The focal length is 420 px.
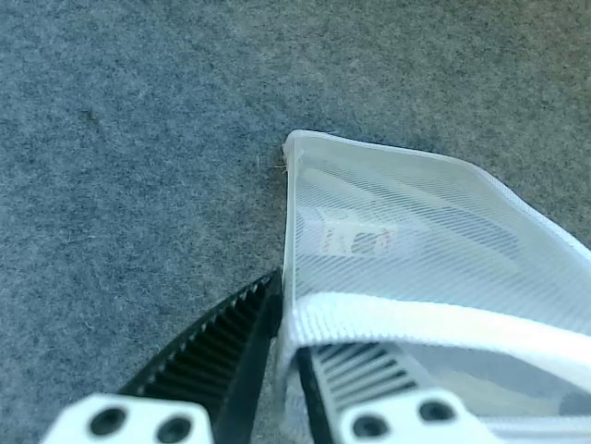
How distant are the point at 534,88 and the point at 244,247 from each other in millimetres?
275

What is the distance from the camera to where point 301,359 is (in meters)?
0.10

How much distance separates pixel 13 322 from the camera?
0.24 m

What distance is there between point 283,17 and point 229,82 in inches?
2.96

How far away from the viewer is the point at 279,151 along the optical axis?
0.967ft

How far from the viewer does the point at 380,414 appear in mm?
75

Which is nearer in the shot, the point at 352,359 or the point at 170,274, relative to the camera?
the point at 352,359

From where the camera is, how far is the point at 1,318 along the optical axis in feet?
0.78

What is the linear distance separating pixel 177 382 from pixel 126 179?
0.689 feet

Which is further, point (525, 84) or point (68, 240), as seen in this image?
point (525, 84)

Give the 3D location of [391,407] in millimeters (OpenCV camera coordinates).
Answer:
(18, 34, 77)

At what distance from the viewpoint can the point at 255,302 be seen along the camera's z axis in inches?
4.84

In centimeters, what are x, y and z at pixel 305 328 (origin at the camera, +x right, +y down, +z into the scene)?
(0.2, 2.7, 10.3)

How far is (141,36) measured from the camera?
30.4 centimetres

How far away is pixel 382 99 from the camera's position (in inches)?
12.60

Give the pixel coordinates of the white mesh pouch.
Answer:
(397, 232)

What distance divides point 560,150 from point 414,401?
330 mm

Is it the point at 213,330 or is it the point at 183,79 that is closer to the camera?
the point at 213,330
